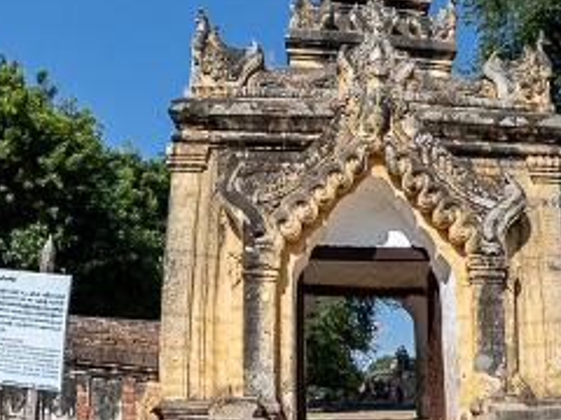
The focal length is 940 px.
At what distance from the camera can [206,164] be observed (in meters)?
10.9

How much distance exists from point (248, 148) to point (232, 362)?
238 centimetres

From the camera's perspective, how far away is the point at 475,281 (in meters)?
9.92

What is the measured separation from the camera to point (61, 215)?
2738 centimetres

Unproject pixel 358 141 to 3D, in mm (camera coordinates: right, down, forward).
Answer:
(849, -746, 10194)

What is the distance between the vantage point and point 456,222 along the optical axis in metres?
10.0

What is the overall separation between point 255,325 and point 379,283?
18.0 feet

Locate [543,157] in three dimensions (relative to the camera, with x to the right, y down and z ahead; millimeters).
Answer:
(3073, -612, 10723)

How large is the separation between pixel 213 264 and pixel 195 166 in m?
1.14

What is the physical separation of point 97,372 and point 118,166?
1732 cm

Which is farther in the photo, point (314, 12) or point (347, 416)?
point (347, 416)

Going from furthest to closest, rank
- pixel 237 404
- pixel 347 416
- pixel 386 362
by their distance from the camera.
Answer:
pixel 386 362 > pixel 347 416 > pixel 237 404

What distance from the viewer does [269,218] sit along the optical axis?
1006cm

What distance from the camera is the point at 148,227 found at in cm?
3029

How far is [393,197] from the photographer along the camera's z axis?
10580 mm

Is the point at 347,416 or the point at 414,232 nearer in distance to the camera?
the point at 414,232

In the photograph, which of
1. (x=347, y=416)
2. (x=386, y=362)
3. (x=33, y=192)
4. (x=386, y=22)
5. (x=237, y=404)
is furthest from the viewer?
(x=386, y=362)

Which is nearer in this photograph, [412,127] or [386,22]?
[412,127]

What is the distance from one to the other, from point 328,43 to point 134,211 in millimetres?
17282

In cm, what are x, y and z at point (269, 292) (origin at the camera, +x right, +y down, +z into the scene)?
(-8, 85, 995)

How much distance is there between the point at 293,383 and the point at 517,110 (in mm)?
4068

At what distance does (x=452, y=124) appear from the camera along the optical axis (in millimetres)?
10674

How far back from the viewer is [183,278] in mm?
10568
